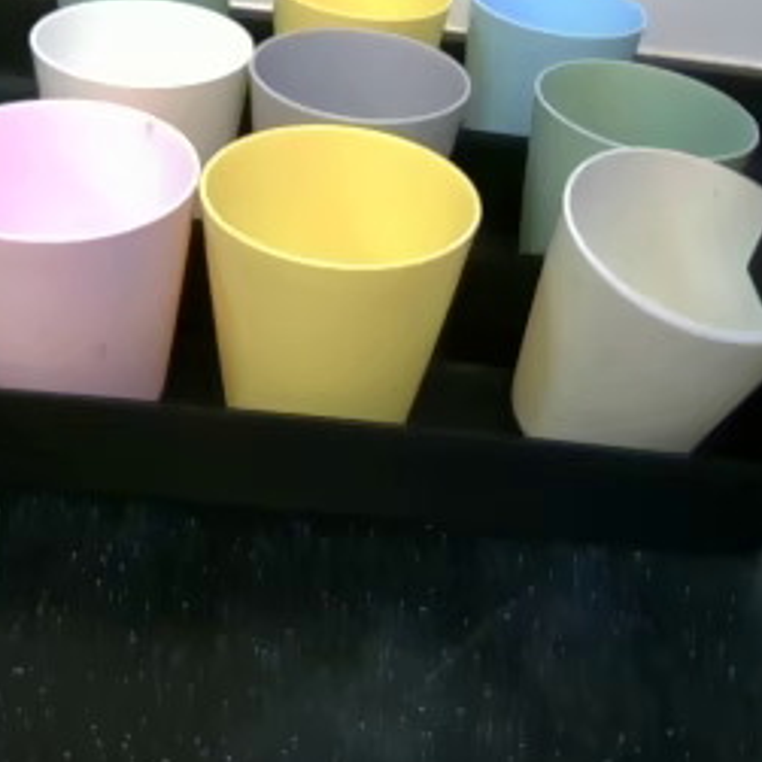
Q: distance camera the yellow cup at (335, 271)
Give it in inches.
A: It's 9.3 in away.
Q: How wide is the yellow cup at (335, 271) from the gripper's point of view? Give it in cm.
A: Approximately 6.5 cm.
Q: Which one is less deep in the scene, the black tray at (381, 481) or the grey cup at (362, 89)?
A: The black tray is in front.
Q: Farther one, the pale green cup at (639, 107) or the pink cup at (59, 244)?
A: The pale green cup is further.
